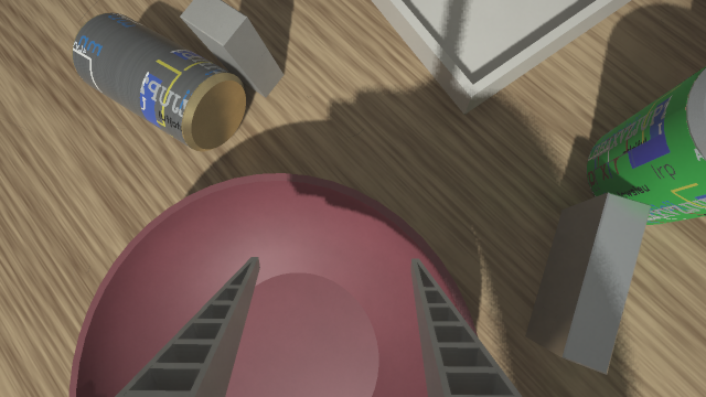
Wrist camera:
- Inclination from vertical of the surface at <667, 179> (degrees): 0
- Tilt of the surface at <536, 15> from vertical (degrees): 90
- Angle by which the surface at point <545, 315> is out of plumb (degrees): 0
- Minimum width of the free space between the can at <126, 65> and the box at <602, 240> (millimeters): 258
